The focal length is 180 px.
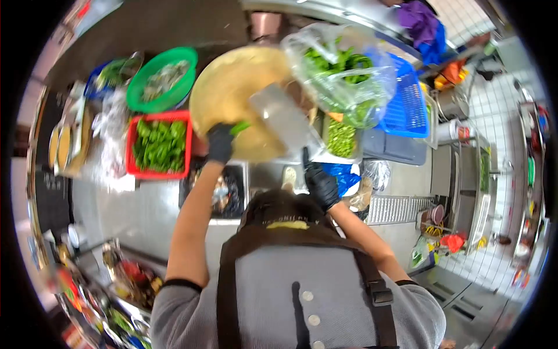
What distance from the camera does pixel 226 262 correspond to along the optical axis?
0.226m

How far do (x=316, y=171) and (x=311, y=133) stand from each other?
112 millimetres

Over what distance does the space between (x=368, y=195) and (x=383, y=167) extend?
1.232 ft

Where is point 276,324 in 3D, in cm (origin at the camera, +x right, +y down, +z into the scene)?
(-0.8, 14.5, 13.4)

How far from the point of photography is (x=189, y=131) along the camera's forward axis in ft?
1.748

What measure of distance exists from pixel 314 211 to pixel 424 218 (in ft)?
7.729

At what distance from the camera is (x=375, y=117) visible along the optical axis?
53.1cm

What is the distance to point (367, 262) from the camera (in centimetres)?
20.7

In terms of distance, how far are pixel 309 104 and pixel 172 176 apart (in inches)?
21.93

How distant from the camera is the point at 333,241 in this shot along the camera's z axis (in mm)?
255

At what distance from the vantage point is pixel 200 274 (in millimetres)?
238

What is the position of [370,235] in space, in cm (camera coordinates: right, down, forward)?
(20.2, 13.5, 37.1)

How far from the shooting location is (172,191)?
1334 millimetres

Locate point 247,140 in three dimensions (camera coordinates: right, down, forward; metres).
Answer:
(-0.116, -0.121, 0.550)

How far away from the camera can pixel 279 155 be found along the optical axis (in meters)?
0.582

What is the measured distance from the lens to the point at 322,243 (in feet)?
0.821

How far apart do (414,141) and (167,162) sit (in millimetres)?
1124
